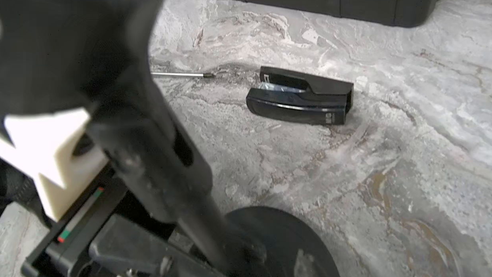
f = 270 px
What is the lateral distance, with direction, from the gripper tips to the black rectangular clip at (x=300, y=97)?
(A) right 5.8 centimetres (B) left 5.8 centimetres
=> (A)
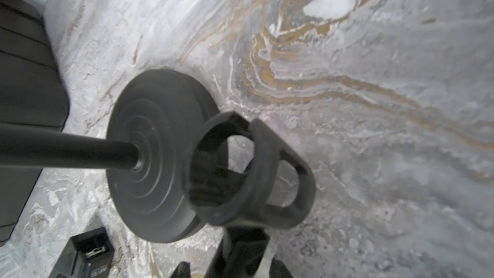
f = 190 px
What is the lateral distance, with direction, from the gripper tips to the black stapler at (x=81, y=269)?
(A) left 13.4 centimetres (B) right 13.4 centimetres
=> (A)
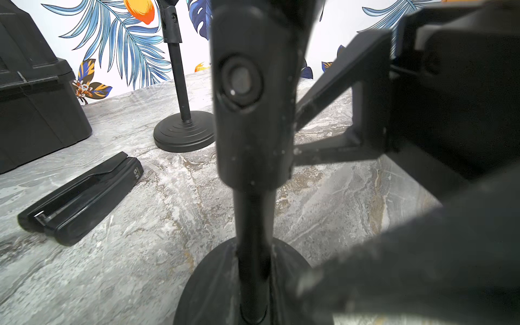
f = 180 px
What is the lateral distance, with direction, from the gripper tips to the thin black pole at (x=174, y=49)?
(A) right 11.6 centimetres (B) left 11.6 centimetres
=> (B)
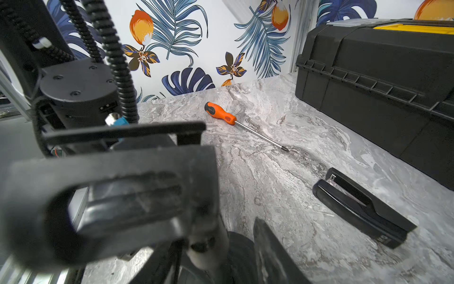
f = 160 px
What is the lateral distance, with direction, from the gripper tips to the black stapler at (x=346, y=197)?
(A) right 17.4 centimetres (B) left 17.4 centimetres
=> (A)
